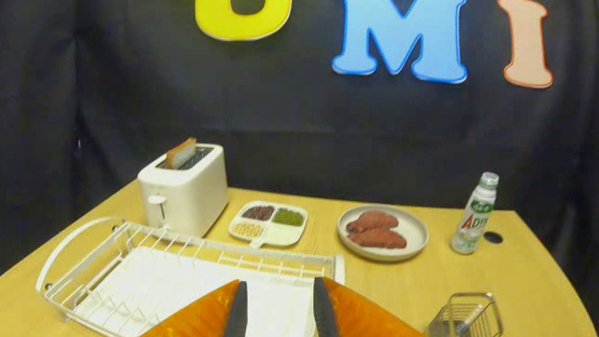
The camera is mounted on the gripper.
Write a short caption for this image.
Gripper over a table of kitchen items
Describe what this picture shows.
A gripper with orange fingers reaches over a wooden table holding a white toaster with bread, a white rack, a sectioned dish of food, a plate of reddish-brown items, a bottle and a small wire basket, in front of a dark curtain with colourful letters.
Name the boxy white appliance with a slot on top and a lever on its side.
A toaster
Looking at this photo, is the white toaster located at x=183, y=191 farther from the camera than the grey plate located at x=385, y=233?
No
